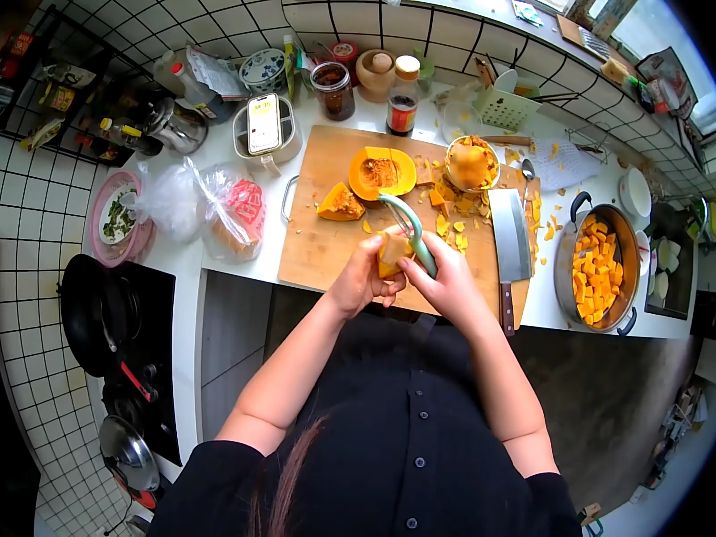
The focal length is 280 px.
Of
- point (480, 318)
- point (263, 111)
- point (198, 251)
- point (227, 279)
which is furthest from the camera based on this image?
point (227, 279)

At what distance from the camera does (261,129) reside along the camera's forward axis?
1.661 feet

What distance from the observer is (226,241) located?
0.520 meters

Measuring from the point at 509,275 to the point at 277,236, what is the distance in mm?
523

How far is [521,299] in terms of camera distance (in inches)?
21.28

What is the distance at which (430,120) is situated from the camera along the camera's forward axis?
57.3 centimetres

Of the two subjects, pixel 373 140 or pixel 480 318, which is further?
pixel 373 140

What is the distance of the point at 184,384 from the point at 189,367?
0.064m

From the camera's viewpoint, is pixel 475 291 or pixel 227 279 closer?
pixel 475 291

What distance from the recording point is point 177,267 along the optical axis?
2.024ft

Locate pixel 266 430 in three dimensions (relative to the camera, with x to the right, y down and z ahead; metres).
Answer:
(-0.113, 0.210, 0.296)

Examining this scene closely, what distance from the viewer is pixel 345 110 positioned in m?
0.550

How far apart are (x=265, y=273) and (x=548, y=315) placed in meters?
0.693

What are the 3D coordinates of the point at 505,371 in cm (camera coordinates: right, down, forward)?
(18.2, 12.4, 28.4)

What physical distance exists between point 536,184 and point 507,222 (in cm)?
13.7

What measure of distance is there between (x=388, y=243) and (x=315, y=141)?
1.219 feet

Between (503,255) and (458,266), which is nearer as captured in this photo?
(458,266)

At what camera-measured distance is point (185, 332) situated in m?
0.618

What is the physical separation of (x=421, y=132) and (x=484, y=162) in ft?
0.628

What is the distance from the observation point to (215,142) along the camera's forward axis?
0.604m

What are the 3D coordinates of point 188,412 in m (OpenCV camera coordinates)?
(-0.485, 0.429, 0.615)

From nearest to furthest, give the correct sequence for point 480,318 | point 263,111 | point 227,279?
point 480,318 < point 263,111 < point 227,279

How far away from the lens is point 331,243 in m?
0.569
